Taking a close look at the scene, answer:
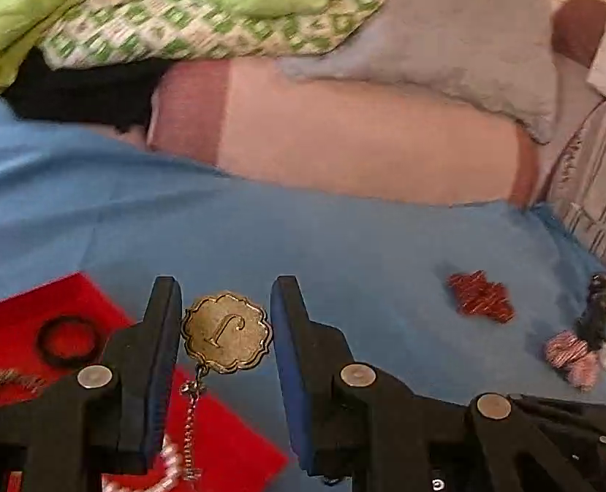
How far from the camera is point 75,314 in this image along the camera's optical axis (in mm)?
347

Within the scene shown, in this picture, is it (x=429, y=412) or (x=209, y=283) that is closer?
(x=429, y=412)

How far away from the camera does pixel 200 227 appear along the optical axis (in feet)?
1.765

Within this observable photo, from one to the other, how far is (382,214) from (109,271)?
0.451m

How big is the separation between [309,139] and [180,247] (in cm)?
31.4

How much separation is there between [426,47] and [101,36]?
545 millimetres

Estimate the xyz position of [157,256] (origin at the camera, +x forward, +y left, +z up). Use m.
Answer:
(0.467, 0.155, -0.014)

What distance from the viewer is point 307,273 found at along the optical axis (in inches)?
21.19

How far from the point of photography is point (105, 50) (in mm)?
562

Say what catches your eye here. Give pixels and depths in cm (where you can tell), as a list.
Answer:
- red tray (230, 453): 31.6 cm
- black band (69, 339)
- pearl string (171, 471)
- scalloped gold medallion (228, 332): 11.7 cm

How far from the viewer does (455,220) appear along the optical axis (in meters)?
0.801

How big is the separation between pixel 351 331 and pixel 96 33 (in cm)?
53.8

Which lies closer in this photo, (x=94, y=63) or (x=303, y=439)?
(x=303, y=439)

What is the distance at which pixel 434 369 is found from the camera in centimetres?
46.9

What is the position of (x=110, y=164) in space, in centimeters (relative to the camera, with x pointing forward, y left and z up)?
(55.5, 25.8, 10.6)

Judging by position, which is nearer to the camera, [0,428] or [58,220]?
[0,428]

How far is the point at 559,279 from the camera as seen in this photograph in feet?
2.366

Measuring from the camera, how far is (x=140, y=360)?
86 mm
